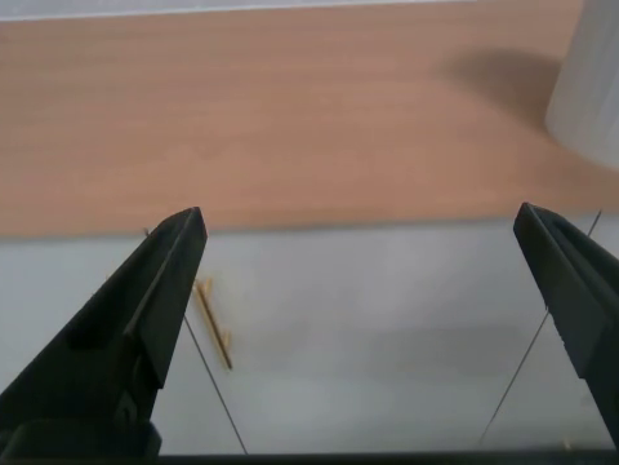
1. How far from the camera would you say the spot at pixel (431, 63) is? Roughly is fine.
563 mm.
2. How far from the camera would you say the spot at pixel (325, 145) is? Roughly is fine.
414 mm.
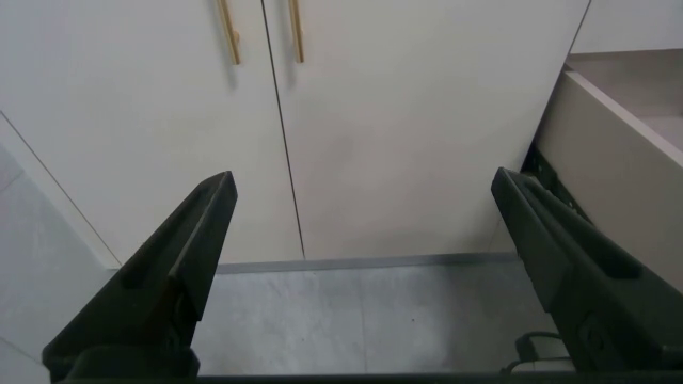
3. How far from the camera would you say the spot at pixel (93, 181) is? Roughly is fine.
604 mm.
4. How far from the camera would you say the cabinet doors @ (406, 127) is? Roughly is fine.
555 mm.
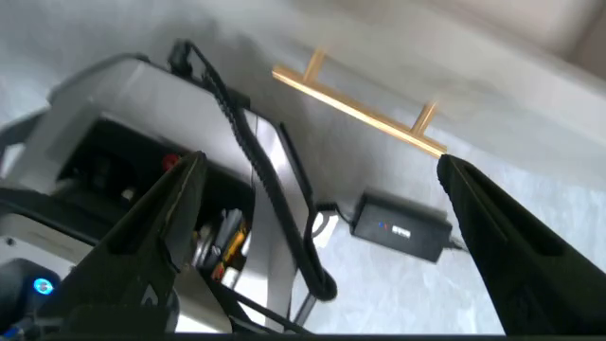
5. How far from the camera would you say the spot at pixel (182, 53) is? Roughly is fine.
477 mm.
6. How far from the camera would you say the spot at pixel (352, 295) is? Roughly is fine.
827 mm.
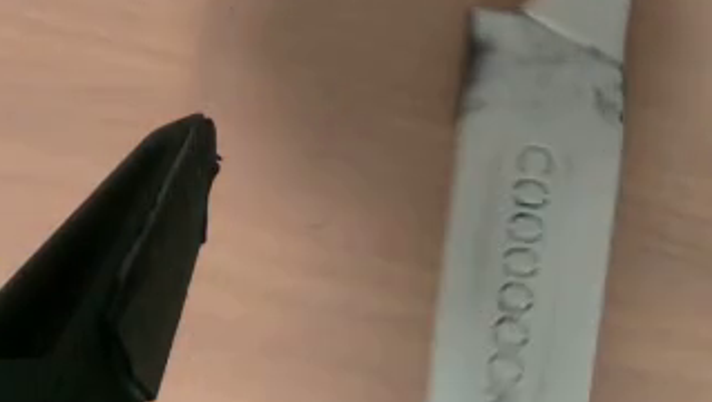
7. How far from the camera would you say the spot at pixel (103, 65) is? Roughly is fine.
227 mm.
8. How far from the camera would you say the knife @ (534, 271) is? Roughly is fine.
198 mm.
